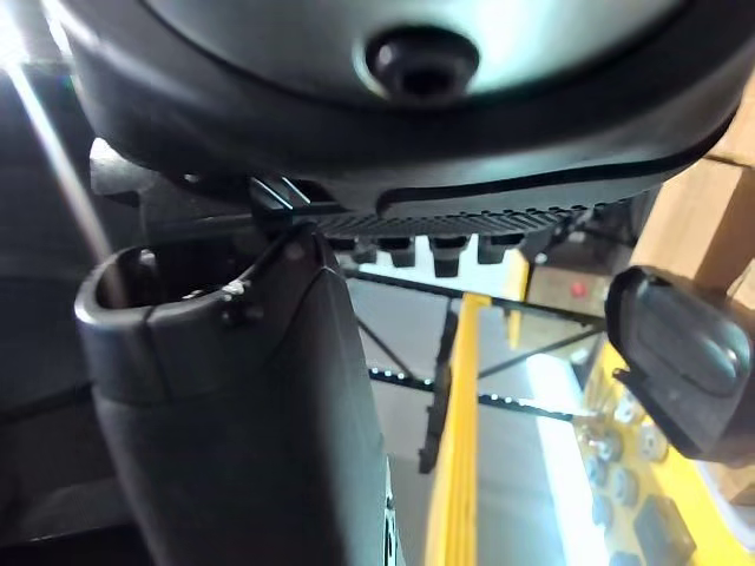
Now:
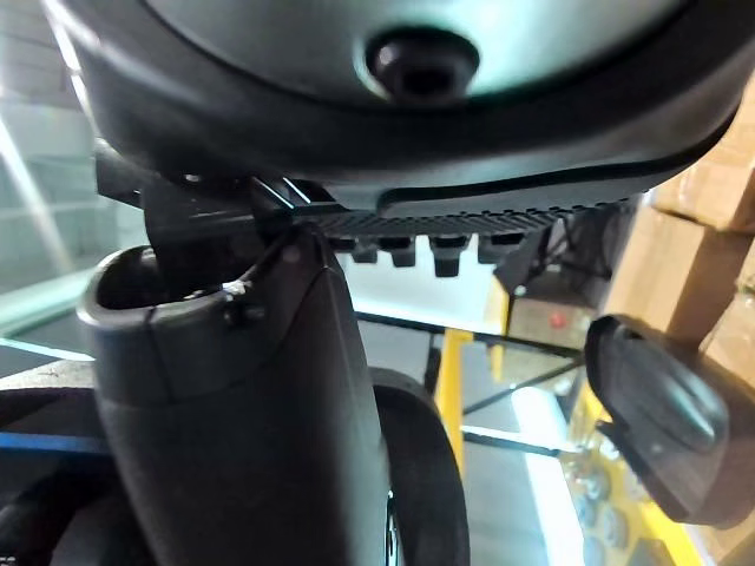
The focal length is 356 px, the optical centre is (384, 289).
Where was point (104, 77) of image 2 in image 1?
on the gripper
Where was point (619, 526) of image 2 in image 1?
[629, 485]
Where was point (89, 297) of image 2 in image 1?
on the gripper
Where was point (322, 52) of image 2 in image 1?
on the gripper
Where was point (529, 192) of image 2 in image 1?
on the gripper
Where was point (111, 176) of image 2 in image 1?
on the gripper
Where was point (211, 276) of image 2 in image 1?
on the gripper
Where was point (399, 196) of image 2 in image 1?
on the gripper
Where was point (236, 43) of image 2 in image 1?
on the gripper
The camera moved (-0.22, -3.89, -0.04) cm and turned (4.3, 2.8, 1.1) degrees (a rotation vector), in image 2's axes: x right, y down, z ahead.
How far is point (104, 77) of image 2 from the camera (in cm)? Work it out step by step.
Same point in image 1: it moves with the camera, so can't triangulate
Depth by eye ≈ 5.0 cm
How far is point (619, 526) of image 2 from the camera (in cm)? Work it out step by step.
Same point in image 1: (629, 485)
Lens distortion: small
Corrected for the turn = (629, 485) rotated by (-4.3, -2.8, -1.1) degrees = (618, 509)
Parallax in y = 509 - 526 = -17 px
Pixels from centre = 509 - 289 = 220 px
Depth = (focal length · move down - pixels from centre · move ahead) / parallax = (356 · (-3.89) - 220 · (-0.04)) / (-17) = (-1384.84 - (-8.8)) / (-17) = -1376.04 / (-17) = 80.9 cm
